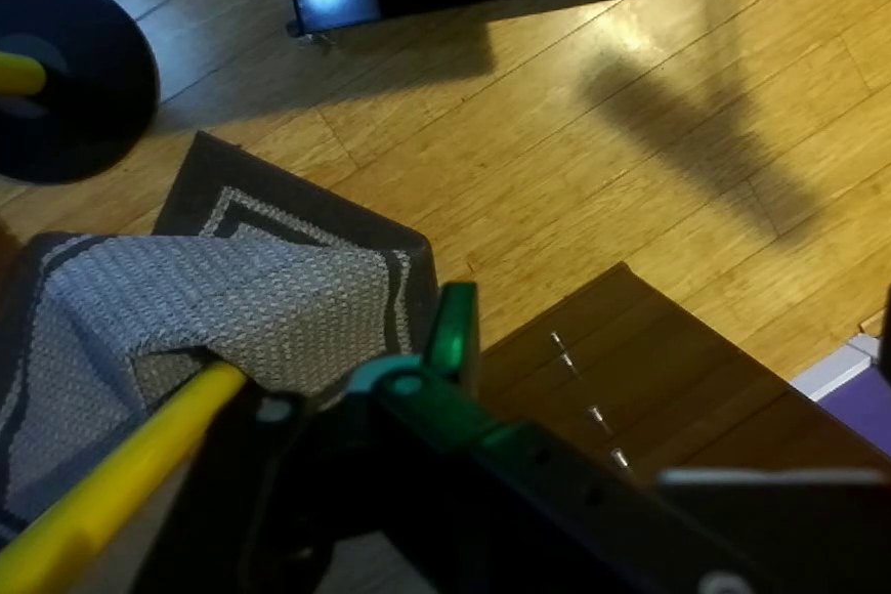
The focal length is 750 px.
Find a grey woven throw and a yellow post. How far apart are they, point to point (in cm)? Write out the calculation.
Grey woven throw: pixel (286, 288), depth ≈ 123.2 cm
Yellow post: pixel (40, 564), depth ≈ 62.7 cm
Gap in the image plane ≈ 18.5 cm
Depth gap = 123.2 - 62.7 = 60.5 cm
Straight-line distance = √(gap in the image plane² + depth gap²) = √(18.5² + 60.5²) = 63.3 cm
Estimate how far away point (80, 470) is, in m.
1.261
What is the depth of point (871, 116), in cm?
147.7
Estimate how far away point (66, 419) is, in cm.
125.6
